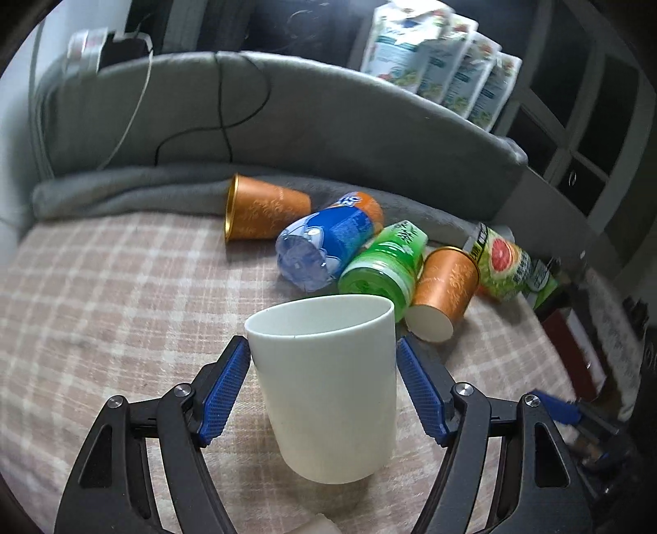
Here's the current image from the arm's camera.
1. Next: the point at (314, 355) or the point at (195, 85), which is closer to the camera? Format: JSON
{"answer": "point at (314, 355)"}
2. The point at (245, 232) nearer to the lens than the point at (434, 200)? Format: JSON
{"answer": true}
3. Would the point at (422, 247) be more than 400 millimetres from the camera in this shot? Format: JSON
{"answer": false}
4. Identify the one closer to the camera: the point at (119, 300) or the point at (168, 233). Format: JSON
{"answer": "point at (119, 300)"}
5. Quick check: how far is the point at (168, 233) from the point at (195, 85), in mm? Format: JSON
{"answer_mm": 177}
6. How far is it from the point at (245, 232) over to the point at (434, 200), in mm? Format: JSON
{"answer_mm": 299}
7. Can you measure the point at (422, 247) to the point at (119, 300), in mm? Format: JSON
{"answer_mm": 306}
